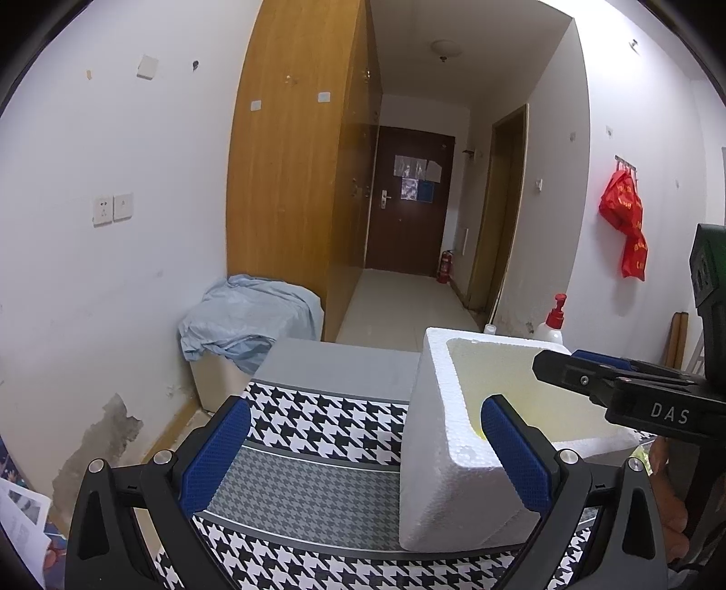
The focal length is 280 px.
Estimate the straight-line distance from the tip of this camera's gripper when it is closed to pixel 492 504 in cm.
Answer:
12.7

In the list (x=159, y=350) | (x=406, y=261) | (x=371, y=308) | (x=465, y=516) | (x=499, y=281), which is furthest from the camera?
(x=406, y=261)

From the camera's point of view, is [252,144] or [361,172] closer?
[252,144]

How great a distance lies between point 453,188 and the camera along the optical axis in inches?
133.15

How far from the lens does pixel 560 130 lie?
43.45 inches

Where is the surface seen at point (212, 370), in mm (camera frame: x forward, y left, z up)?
(1060, 659, -236)

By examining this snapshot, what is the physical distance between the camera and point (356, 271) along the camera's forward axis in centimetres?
286.6

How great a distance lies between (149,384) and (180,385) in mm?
224

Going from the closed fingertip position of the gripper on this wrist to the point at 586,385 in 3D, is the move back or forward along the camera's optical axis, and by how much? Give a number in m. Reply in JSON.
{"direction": "back", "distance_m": 0.023}

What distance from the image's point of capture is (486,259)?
2.650m

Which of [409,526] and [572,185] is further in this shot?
[572,185]

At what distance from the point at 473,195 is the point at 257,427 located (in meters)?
3.253

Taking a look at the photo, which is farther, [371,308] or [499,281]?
[371,308]

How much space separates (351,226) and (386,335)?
89.8 centimetres

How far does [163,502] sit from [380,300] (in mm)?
2860

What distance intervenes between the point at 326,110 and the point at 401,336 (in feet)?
5.536

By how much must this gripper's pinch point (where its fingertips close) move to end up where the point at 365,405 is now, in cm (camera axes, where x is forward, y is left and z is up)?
(26.6, -0.1, -9.8)

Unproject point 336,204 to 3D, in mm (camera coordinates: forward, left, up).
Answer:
(1343, 143, 566)

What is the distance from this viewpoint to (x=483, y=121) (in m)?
2.420

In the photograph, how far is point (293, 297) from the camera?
131.0 centimetres

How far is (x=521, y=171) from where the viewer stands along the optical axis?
1.701 metres

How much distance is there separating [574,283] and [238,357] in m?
1.642

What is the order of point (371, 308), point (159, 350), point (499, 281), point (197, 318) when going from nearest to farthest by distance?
1. point (159, 350)
2. point (197, 318)
3. point (499, 281)
4. point (371, 308)

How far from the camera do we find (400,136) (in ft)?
10.397

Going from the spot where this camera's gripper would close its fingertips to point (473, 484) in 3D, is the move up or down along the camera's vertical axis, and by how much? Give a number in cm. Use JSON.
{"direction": "down", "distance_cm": 6.3}

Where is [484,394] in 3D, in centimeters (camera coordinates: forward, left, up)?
(29.1, -13.7, -9.0)

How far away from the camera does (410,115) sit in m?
3.022
